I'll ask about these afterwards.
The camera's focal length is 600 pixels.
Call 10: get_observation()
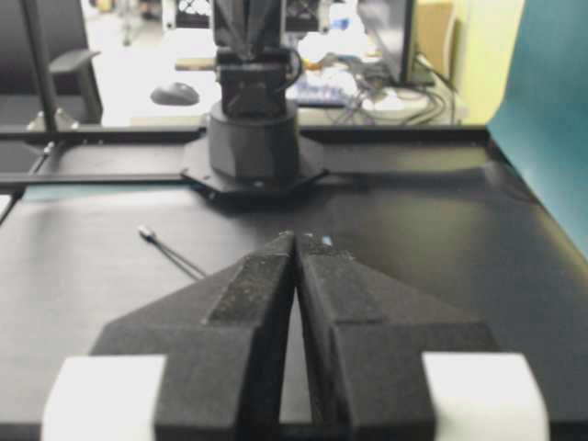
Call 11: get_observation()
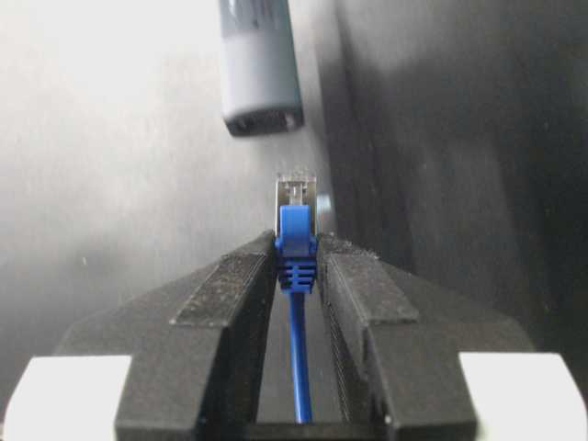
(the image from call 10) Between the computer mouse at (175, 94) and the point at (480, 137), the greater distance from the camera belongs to the computer mouse at (175, 94).
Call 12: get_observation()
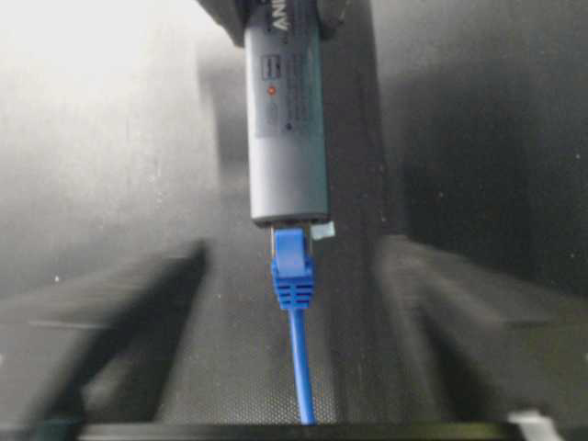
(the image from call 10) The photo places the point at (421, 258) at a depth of 61.4 centimeters.
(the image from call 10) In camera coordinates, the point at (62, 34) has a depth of 183.6 centimeters.
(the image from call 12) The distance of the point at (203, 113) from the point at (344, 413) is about 11.7 centimeters.
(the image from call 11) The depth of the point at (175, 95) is 25.5 centimeters.
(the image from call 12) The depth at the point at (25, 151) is 22.9 centimeters.
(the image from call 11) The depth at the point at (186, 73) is 25.6 centimeters.
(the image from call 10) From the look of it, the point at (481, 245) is 63.6 centimeters from the camera.
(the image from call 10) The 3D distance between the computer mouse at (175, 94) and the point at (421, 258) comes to 73.0 centimeters.
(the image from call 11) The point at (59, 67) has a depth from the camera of 27.0 centimeters.
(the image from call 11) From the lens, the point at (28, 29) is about 27.7 centimeters away.
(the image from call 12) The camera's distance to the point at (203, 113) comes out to 21.9 centimeters.
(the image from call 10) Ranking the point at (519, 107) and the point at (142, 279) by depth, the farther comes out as the point at (519, 107).
